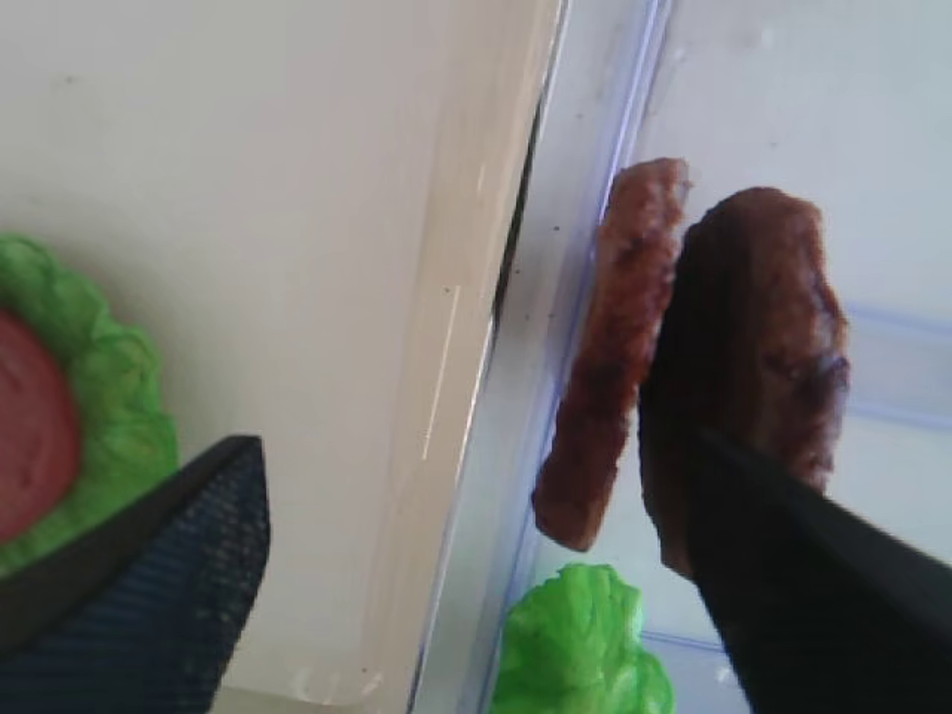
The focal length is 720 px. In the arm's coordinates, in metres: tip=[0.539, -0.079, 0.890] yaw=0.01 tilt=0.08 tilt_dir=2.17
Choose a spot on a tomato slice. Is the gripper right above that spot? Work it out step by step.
Tomato slice: at (40, 446)
Where the gripper would land: (491, 311)
Offset right in the picture ~ -0.124 m
Offset up in the picture ~ -0.032 m
Picture right, in the arm's axes = (cos(yaw), sin(yaw)) = (cos(0.01), sin(0.01)) = (1.000, 0.010)
Picture up, in the arm's axes = (-sin(yaw), cos(yaw)) = (-0.010, 1.000)
Move = offset right * picture right + offset up * picture up = -0.124 * (1.000, 0.010) + (-0.032) * (-0.010, 1.000) = (-0.124, -0.033) m
New position = tip + move = (0.539, -0.079) + (-0.124, -0.033) = (0.415, -0.112) m
Distance to move = sqrt((-0.124)**2 + (-0.033)**2) = 0.128 m
Lined up (within 0.02 m)? 0.128 >= 0.02, so no
